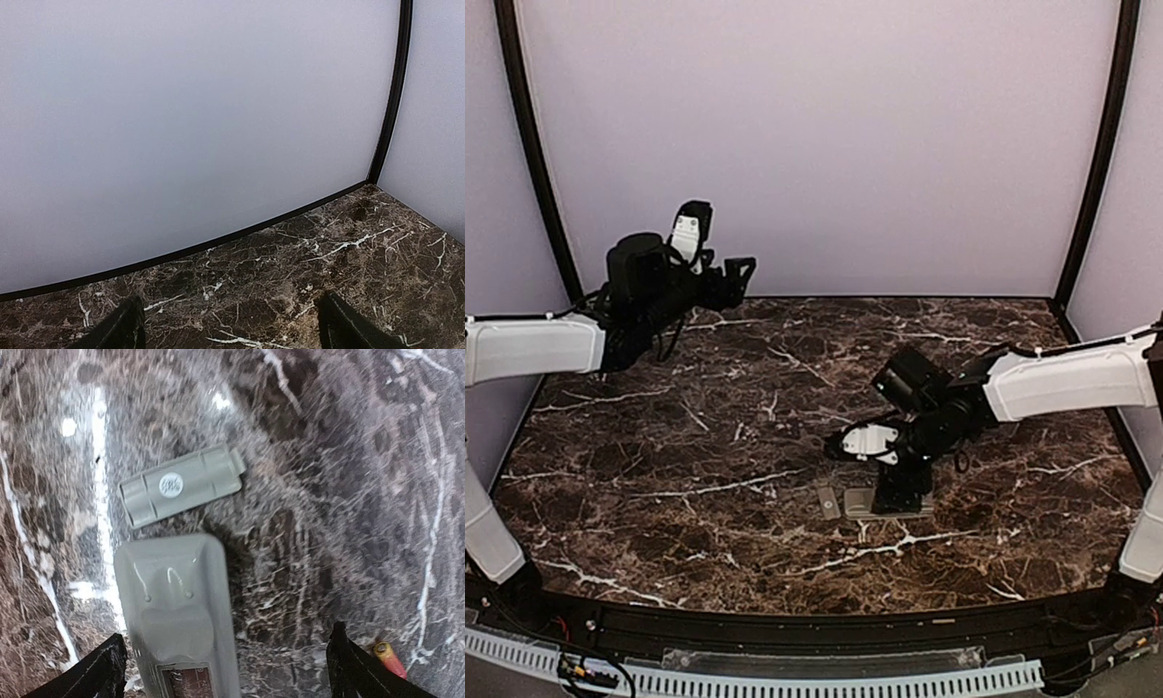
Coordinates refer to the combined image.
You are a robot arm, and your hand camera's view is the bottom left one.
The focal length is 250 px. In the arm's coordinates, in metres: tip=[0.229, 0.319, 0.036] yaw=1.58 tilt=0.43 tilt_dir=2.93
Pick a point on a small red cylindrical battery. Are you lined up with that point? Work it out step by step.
Small red cylindrical battery: at (389, 659)
Spot straight below the gripper: (225, 642)
Offset right in the picture ≈ 0.106 m
Offset up in the picture ≈ -0.037 m
Picture right, in the arm's axes = (cos(yaw), sin(yaw)) = (cos(1.58), sin(1.58)) = (-0.009, 1.000)
Picture up, in the arm's axes = (-sin(yaw), cos(yaw)) = (-1.000, -0.009)
Move = offset right · picture right + offset up · picture up = 0.106 · (-0.009, 1.000) + (-0.037) · (-1.000, -0.009) = (0.036, 0.106) m
Goal = tip + move = (0.229, 0.319) + (0.036, 0.106) = (0.265, 0.425) m
Length of the move = √(0.036² + 0.106²) = 0.112 m
Lined up (within 0.02 m)? 0.112 ≥ 0.02, so no
